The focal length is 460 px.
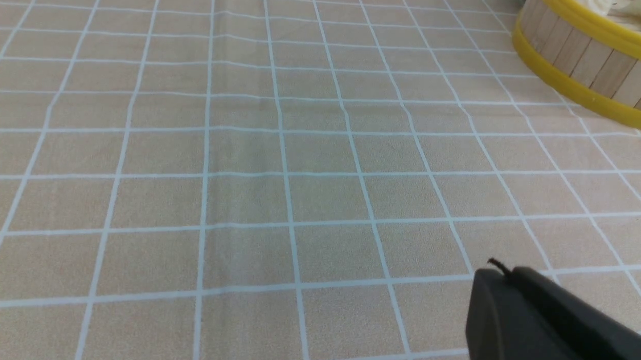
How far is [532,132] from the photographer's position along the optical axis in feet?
1.14

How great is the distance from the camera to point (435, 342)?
21.7cm

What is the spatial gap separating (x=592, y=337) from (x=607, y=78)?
351mm

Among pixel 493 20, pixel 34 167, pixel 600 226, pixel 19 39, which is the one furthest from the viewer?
pixel 493 20

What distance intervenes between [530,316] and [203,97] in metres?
0.27

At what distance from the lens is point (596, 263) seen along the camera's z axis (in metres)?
0.27

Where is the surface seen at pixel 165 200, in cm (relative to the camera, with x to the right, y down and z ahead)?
(-8.5, 1.2, 25.4)

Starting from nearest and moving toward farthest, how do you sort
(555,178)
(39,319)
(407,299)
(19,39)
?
(39,319) < (407,299) < (555,178) < (19,39)

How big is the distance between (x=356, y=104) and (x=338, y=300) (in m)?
0.17

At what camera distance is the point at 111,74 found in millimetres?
328

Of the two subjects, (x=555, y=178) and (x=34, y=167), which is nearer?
(x=34, y=167)

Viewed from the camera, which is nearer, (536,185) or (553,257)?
(553,257)

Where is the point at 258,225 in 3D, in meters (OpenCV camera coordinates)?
(-0.034, 0.025, 0.252)

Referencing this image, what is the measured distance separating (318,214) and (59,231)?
0.434 feet

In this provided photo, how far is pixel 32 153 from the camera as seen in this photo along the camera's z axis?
0.27m

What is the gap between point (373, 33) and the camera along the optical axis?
423 mm

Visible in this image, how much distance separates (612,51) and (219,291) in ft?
1.13

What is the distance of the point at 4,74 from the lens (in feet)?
1.02

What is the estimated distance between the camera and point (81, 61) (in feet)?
1.09

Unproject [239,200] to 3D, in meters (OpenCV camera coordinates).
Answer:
(-0.046, 0.012, 0.262)

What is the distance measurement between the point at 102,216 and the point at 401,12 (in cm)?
34.5

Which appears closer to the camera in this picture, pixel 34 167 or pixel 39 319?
pixel 39 319

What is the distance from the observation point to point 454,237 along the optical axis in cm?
26.5
